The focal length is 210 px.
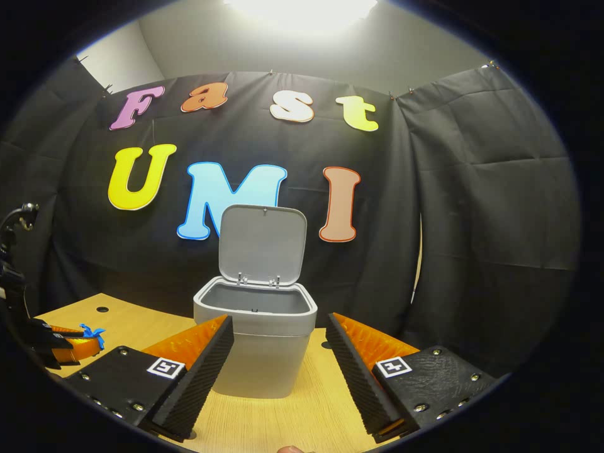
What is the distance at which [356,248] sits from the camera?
756 millimetres

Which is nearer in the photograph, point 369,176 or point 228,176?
point 228,176

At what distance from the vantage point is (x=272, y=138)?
0.687m

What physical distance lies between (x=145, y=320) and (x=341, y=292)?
761mm

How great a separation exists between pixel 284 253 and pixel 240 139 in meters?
0.523

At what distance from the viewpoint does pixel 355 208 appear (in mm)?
752

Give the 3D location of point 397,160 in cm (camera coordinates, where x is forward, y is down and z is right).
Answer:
(78.0, -33.6, 43.3)

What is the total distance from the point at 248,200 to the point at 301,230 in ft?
0.907

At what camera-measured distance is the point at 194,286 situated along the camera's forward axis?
60.7 centimetres

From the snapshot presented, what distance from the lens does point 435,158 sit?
0.670m

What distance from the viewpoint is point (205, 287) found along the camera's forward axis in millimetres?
333

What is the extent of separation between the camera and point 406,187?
0.765 m

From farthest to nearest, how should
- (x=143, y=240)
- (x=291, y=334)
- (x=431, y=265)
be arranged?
(x=431, y=265) > (x=143, y=240) > (x=291, y=334)

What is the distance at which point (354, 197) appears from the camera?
751 mm

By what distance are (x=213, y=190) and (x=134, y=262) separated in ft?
1.463

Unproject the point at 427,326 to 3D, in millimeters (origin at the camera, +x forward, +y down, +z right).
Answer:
(594, 448, 526)

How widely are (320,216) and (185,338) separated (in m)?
0.648

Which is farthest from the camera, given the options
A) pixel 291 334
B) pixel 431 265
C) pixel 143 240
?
pixel 431 265

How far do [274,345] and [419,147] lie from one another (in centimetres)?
98.8

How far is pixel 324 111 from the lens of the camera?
749mm

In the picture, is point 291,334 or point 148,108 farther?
point 148,108

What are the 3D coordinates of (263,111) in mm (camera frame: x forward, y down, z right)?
(691, -547, -145)
